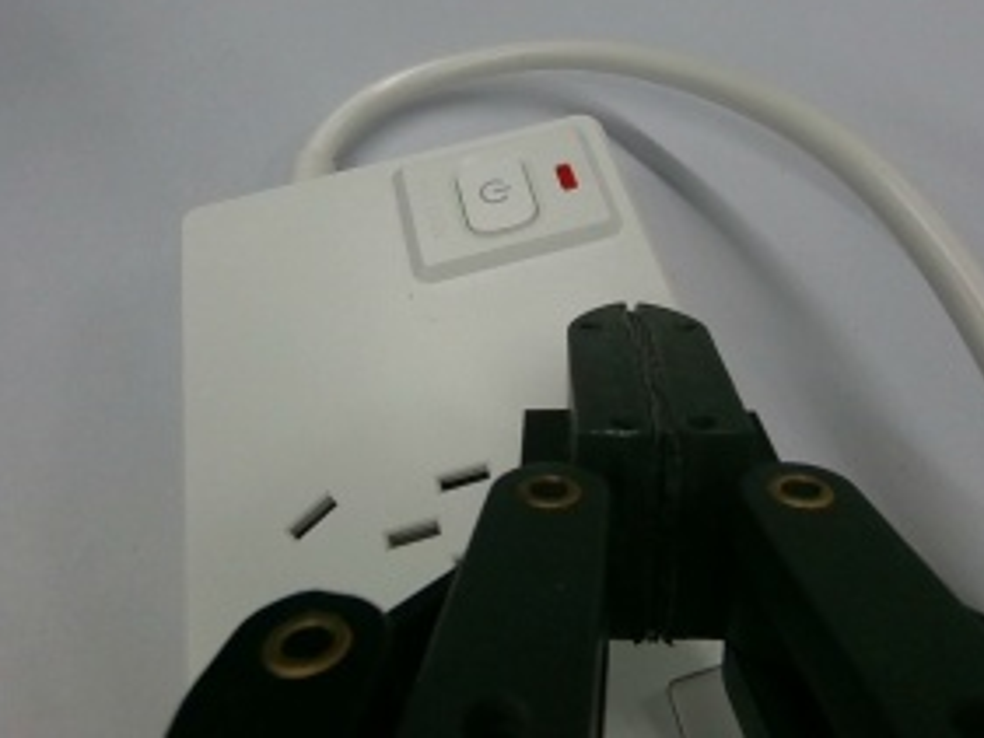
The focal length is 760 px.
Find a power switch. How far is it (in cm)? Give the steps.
Location: (499, 197)
Edge pixels: (465, 202), (529, 185)
Size in the image = sqrt((529 - 465)**2 + (202 - 185)**2) = 66 px
Actual size ~ 1.2 cm
Distance from the camera = focal length * actual size / size in the image = 760 * 1.2 / 66 = 13.8 cm
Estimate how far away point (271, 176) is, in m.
0.182
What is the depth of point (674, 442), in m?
0.078
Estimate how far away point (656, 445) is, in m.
0.079
